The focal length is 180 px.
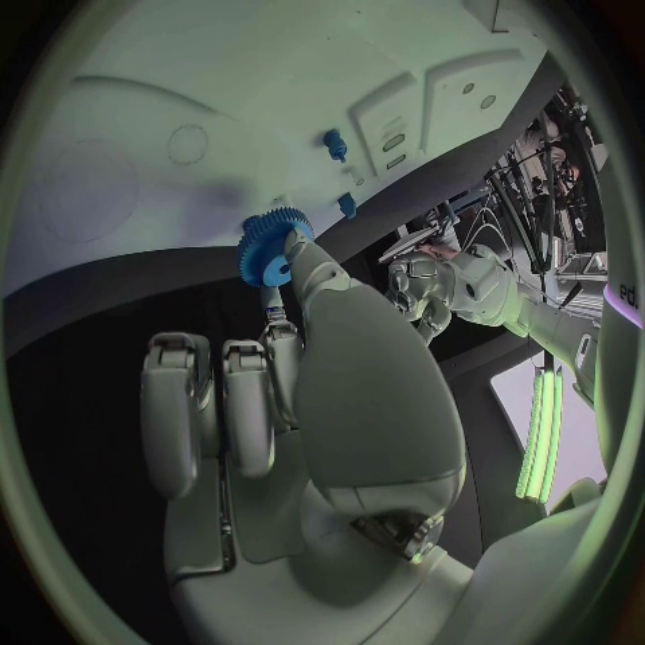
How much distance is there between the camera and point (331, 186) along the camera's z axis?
0.600ft

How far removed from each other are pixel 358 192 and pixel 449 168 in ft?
0.715

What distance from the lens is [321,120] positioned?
96mm

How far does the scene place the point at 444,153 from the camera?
0.621 ft

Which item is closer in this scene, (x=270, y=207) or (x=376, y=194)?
(x=270, y=207)

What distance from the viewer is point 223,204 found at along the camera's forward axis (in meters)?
0.128

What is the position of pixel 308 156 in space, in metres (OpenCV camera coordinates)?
(-0.007, -0.109, 0.126)

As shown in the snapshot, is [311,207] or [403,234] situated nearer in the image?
[311,207]

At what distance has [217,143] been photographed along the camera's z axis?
7.6 cm

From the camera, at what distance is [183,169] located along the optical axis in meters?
0.077

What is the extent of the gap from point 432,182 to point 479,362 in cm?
285.2

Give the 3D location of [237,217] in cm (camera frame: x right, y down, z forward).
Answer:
(-7.6, -8.0, 15.3)

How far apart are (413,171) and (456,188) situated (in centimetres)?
32.1

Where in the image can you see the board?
(202, 81)

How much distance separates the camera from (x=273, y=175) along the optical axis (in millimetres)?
129

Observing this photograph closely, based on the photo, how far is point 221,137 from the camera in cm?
7.5

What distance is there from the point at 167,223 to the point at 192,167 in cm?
4.8

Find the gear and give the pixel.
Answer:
(268, 250)

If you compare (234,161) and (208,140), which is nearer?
(208,140)
